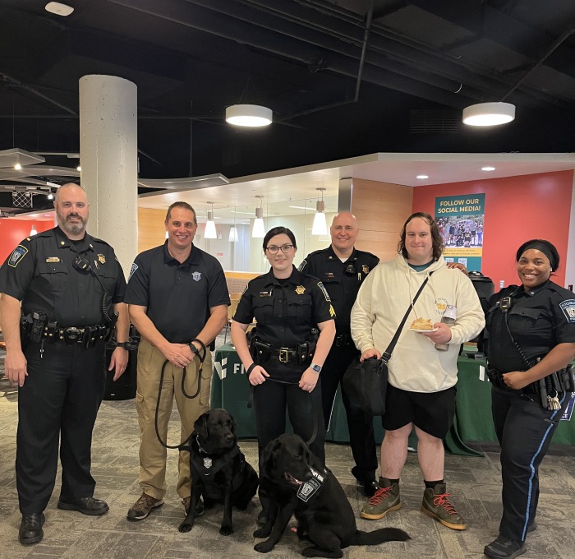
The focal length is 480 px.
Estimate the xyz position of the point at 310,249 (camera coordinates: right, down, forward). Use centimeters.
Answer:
(48, -64, 1008)

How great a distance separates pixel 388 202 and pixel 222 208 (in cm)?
541

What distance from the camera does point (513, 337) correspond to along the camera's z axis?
2.29 m

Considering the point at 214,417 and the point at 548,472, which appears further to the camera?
the point at 548,472

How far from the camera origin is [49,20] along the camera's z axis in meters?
4.12

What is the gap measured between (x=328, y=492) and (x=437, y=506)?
0.80 m

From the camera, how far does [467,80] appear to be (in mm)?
4691

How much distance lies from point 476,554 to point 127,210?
4.01 meters

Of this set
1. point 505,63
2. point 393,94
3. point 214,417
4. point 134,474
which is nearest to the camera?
point 214,417

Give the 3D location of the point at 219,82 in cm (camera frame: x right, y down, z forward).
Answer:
(-84, -243, 587)

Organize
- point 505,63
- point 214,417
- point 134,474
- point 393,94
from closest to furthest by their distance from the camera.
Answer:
point 214,417
point 134,474
point 505,63
point 393,94

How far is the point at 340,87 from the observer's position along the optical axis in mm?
5922

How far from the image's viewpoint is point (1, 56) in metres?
5.03

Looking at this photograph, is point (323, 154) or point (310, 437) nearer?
point (310, 437)

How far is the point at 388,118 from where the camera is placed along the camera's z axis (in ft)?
20.9

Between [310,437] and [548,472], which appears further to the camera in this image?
[548,472]

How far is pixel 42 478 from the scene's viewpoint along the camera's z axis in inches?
95.2

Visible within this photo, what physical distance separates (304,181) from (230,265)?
5.17 metres

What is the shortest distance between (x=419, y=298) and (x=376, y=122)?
453cm

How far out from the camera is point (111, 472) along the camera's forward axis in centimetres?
317

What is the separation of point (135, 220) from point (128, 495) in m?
2.78

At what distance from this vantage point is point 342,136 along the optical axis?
6801 millimetres

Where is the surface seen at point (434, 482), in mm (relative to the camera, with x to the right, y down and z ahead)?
(820, 1130, 2645)
